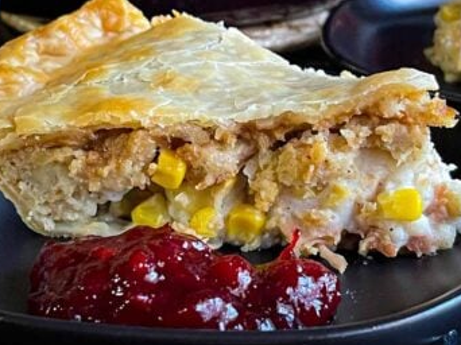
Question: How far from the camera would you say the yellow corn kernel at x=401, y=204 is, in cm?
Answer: 48.5cm

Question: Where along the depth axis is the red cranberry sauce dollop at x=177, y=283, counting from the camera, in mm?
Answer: 434mm

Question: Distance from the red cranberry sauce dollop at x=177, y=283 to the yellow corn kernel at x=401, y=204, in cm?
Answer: 8.0cm

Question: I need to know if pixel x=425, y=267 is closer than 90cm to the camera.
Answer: yes

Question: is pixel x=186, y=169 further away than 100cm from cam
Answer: no

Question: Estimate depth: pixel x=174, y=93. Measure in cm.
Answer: 50.2cm

